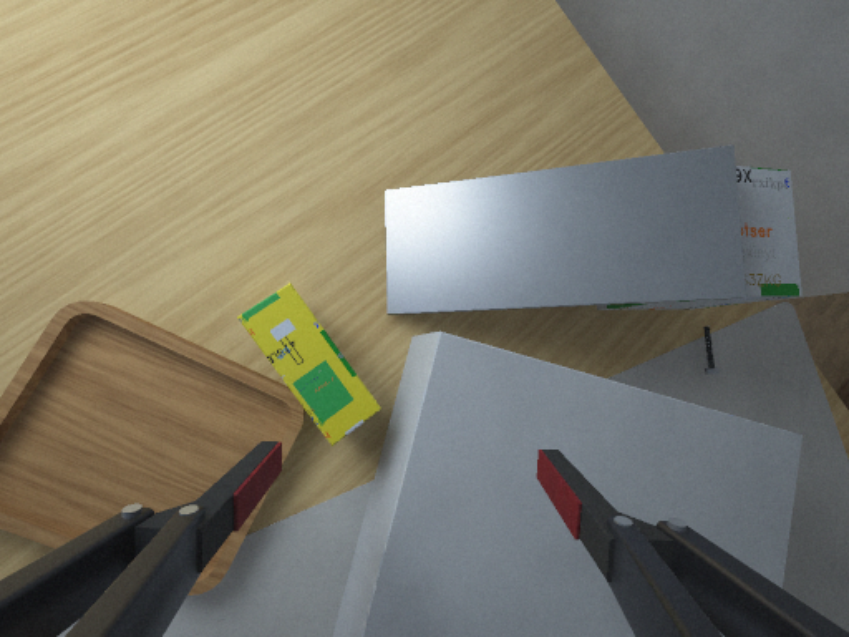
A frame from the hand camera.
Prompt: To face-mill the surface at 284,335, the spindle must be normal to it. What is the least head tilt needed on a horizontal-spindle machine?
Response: About 90 degrees

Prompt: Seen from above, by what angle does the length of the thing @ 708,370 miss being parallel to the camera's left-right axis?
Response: About 85 degrees

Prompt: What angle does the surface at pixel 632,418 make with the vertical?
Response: About 90 degrees

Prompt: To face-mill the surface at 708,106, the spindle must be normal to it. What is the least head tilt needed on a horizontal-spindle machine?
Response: About 0 degrees

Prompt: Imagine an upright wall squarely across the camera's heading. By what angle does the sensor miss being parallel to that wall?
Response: About 77 degrees

